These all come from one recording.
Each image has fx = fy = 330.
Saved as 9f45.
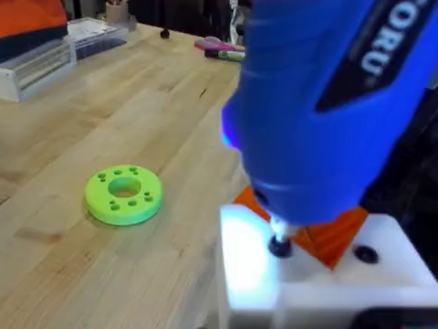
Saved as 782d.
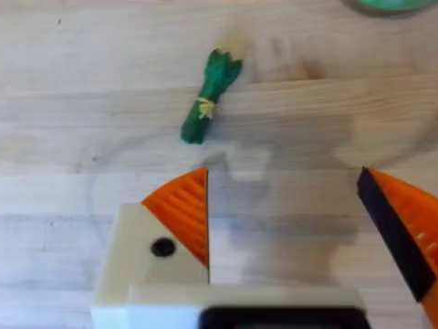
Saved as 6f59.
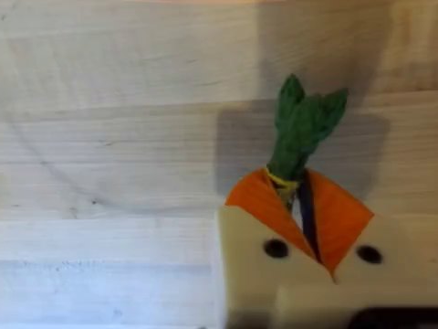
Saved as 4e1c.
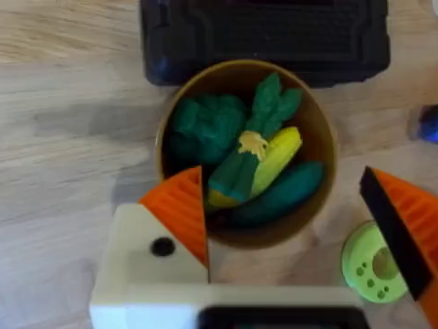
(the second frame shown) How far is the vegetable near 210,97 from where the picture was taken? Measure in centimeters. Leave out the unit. 33.1
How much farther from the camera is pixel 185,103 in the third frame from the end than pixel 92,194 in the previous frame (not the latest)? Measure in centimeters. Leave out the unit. 9.9
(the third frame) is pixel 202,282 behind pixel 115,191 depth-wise Yes
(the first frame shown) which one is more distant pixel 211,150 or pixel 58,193 pixel 211,150
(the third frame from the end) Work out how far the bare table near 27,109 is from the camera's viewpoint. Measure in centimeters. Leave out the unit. 36.8
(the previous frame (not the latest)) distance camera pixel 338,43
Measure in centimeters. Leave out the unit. 18.8
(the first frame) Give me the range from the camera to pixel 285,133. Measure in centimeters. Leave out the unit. 10.6
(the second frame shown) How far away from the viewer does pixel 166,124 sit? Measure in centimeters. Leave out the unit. 35.6
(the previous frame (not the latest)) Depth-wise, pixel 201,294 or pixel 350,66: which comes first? pixel 350,66
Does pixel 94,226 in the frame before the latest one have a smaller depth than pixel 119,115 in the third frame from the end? Yes
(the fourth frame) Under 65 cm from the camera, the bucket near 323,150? Yes
